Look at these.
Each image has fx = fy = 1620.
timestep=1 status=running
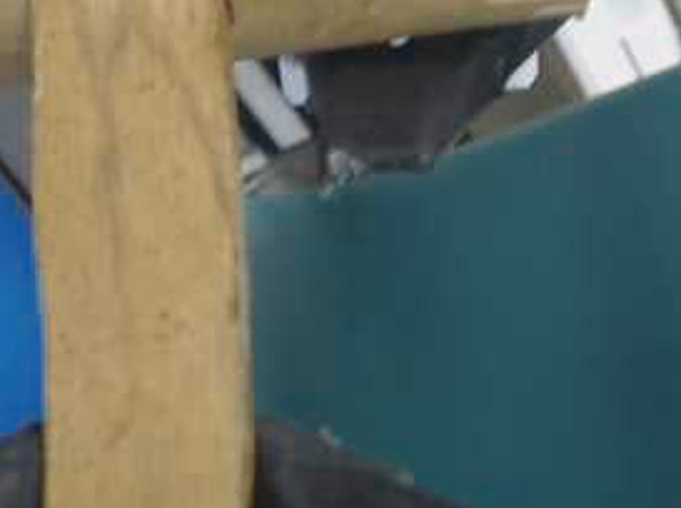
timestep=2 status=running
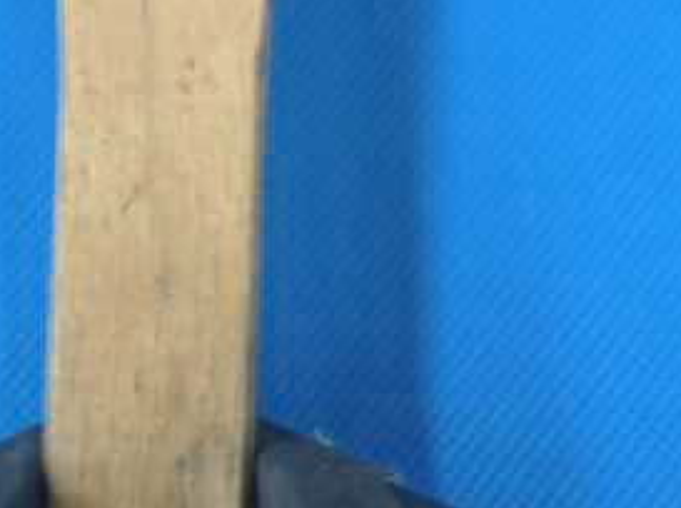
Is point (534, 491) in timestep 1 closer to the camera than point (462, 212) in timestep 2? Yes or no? no
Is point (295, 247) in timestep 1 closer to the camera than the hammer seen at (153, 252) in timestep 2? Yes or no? no
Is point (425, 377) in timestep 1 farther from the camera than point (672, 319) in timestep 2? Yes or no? yes
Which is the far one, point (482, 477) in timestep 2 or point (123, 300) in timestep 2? point (482, 477) in timestep 2
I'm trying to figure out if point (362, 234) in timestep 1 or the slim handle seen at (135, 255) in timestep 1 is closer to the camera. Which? slim handle seen at (135, 255) in timestep 1
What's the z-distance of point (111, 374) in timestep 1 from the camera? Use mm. 129
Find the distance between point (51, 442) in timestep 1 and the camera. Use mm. 128
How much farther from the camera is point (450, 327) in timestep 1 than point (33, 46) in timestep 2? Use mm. 431
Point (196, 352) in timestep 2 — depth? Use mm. 131
